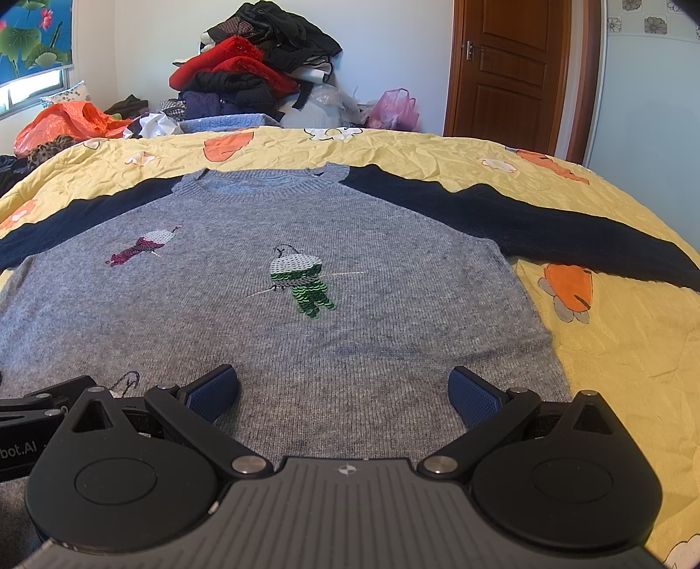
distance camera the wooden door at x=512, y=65 162.0 cm.
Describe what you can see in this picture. A grey sweater with dark sleeves is spread out on a yellow patterned bedspread in front of a black gripper, with a pile of clothes and a wooden door in the background.
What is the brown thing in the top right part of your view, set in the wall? A wooden door
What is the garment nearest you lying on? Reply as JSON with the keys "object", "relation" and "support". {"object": "grey sweater", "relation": "on", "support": "yellow bedspread"}
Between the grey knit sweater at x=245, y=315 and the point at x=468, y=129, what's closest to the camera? The grey knit sweater at x=245, y=315.
